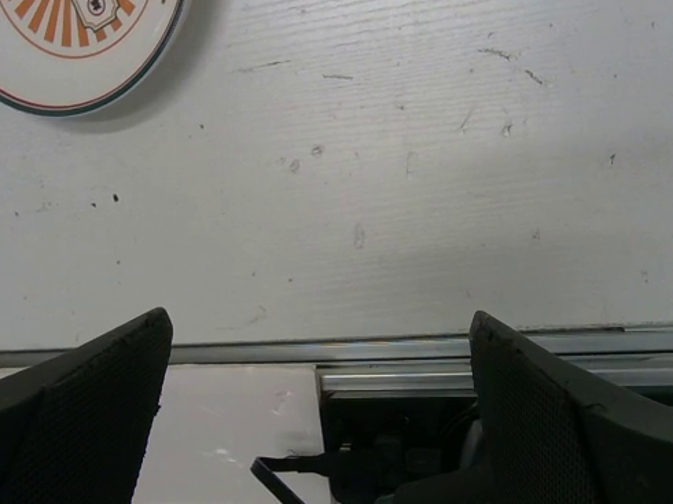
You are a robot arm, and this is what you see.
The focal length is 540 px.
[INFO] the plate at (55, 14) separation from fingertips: 27 cm
